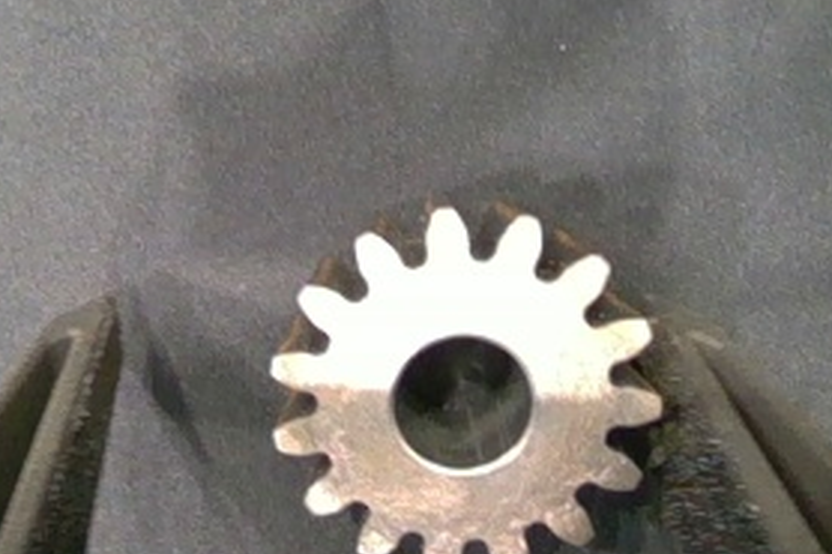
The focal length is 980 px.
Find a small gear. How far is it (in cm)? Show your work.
Pixel: (474, 399)
Endpoints: (451, 207), (479, 541)
Apparent span = √((479 - 451)² + (541 - 207)²) = 335 px
Actual span ≈ 3.9 cm
Distance from the camera = focal length × actual span / apparent span = 980 × 3.9 / 335 = 11.4 cm
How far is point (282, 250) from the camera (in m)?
0.128
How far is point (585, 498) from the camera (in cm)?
13.1
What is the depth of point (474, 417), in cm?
12.1
